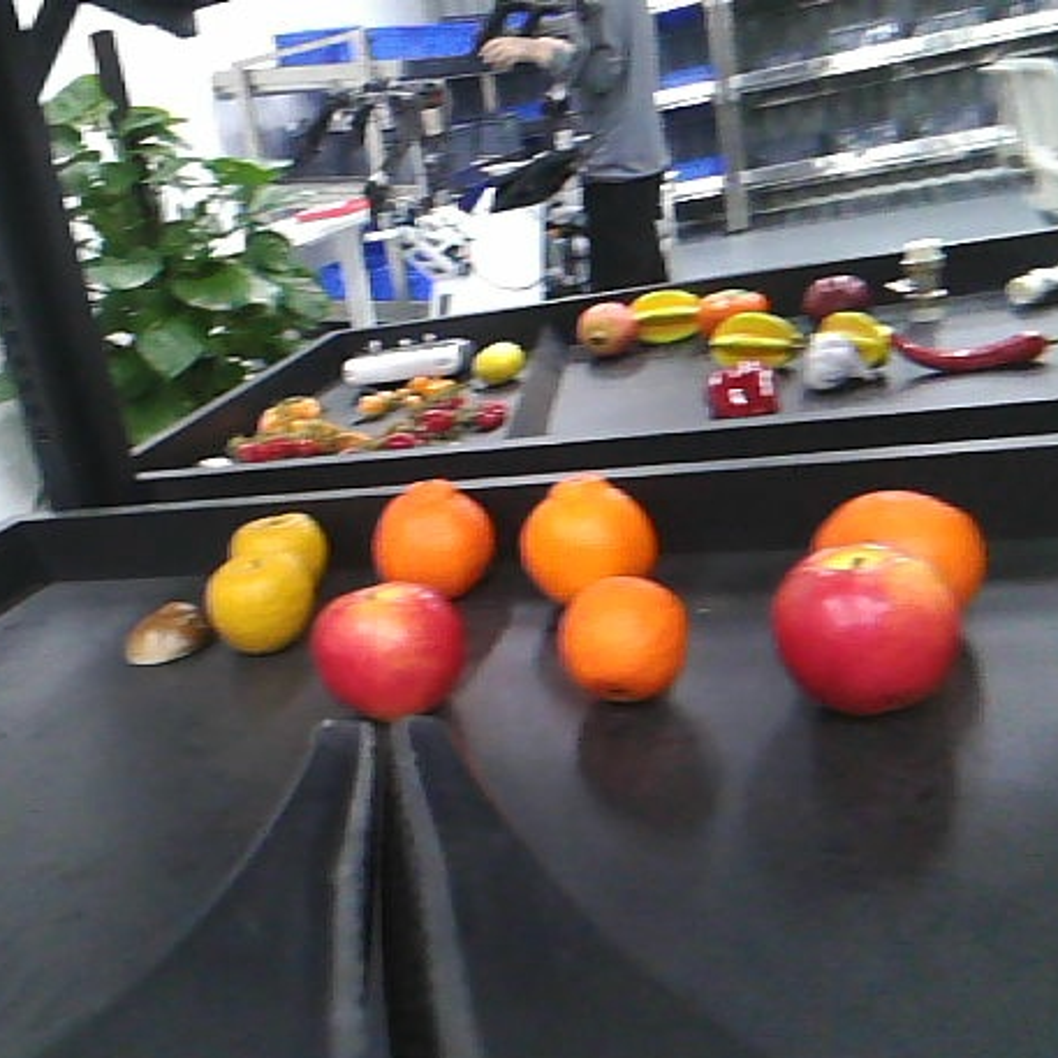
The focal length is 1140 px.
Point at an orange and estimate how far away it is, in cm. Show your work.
Location: (626, 637)
Endpoints: (559, 640), (686, 640)
Apparent size = 686 - 559 = 127 px
True size ≈ 7.5 cm
Distance from the camera = focal length × true size / apparent size = 1140 × 7.5 / 127 = 67.3 cm
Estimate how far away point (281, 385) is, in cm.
165.7
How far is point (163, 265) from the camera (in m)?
2.500
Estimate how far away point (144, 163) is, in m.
2.620
